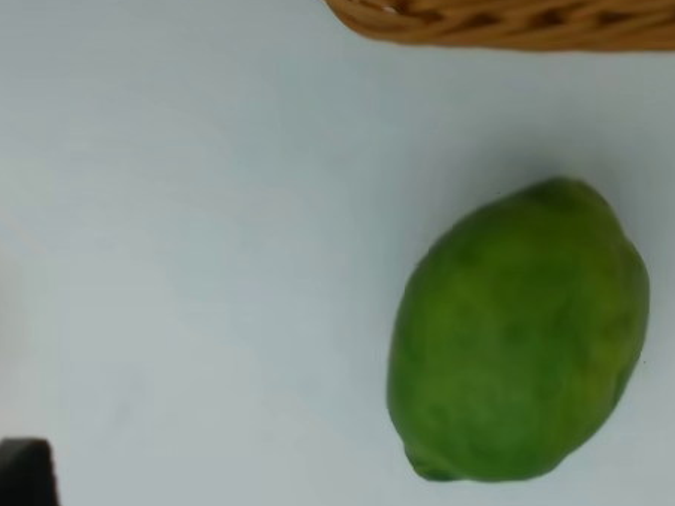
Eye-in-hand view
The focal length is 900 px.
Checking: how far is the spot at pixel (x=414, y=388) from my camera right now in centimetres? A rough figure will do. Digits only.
23
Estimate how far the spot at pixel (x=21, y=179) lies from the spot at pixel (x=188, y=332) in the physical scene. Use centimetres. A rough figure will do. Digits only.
7
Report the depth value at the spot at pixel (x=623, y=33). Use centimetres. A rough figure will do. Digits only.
21
